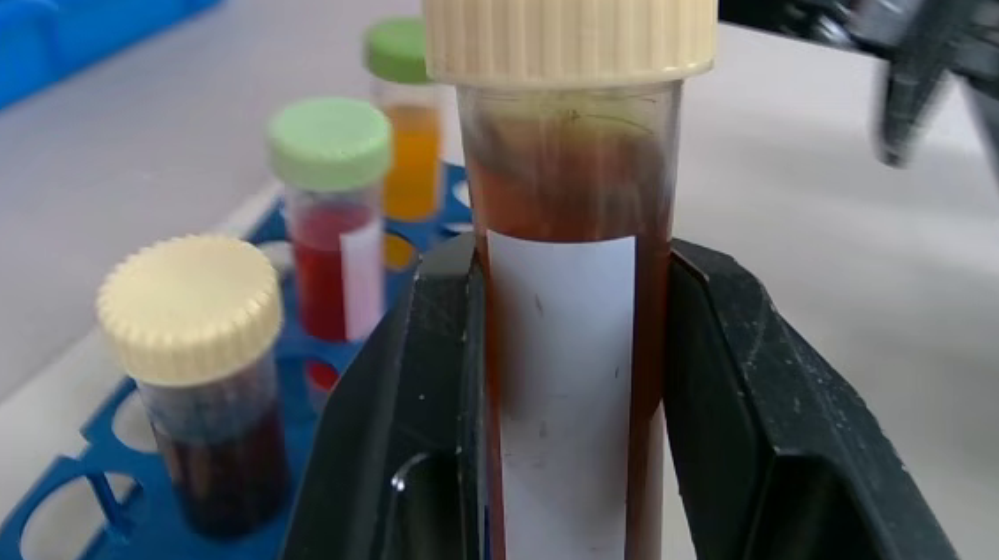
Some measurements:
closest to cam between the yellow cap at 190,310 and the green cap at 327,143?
Going with the yellow cap.

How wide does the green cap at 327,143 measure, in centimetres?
About 3.3 cm.

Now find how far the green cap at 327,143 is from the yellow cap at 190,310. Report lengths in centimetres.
The distance is about 6.7 cm.

